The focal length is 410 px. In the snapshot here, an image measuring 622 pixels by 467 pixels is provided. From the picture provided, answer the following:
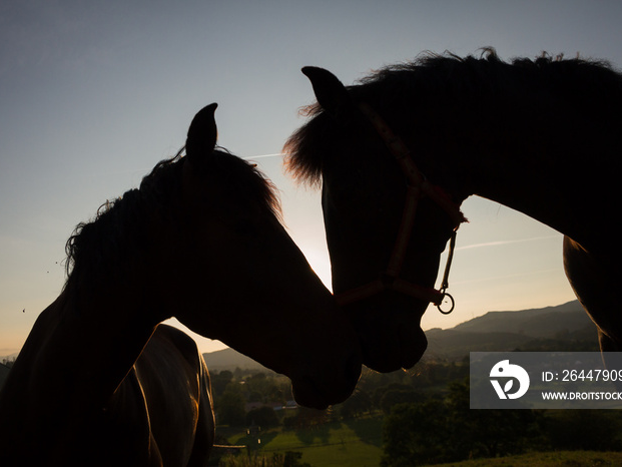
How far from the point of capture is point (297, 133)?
2713 millimetres

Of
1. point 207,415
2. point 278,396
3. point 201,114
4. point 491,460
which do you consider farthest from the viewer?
point 278,396

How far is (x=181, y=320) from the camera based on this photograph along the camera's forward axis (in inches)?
90.6

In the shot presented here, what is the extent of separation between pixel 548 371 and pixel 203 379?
5555 mm

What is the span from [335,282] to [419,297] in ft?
1.60

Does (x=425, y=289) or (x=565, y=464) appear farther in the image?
(x=565, y=464)

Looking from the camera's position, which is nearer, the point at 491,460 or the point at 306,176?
the point at 306,176

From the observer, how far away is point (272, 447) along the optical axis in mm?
70453

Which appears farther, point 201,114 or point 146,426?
point 146,426

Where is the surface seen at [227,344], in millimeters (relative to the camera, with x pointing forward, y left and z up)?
(2262, 458, -610)

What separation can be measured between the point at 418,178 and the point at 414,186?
0.17 feet

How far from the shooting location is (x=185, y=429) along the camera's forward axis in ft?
12.7

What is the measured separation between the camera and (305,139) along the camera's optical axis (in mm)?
2623

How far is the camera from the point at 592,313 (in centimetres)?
261

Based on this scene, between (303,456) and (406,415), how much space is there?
63.5 feet

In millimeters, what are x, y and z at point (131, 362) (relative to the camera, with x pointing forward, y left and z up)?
(2279, 995, -714)

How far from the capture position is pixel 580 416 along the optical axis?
198 ft

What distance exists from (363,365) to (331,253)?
0.66 metres

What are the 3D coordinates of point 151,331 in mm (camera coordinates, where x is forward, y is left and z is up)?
(2347, 911, -558)

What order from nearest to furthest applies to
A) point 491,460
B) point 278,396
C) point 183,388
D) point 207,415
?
point 183,388 < point 207,415 < point 491,460 < point 278,396

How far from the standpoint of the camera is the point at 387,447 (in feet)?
183

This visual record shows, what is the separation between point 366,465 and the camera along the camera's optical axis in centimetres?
5831

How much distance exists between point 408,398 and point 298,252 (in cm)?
8192
